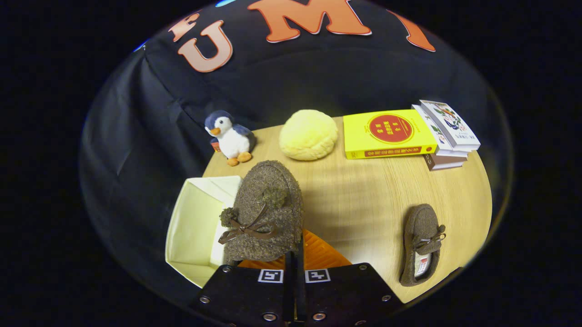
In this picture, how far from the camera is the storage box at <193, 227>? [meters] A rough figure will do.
Approx. 0.29 meters
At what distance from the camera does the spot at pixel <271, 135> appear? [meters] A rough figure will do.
Approx. 0.57 meters
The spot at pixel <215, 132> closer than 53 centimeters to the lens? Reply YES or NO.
YES
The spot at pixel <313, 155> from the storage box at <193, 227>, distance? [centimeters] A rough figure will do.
Approx. 39 centimeters
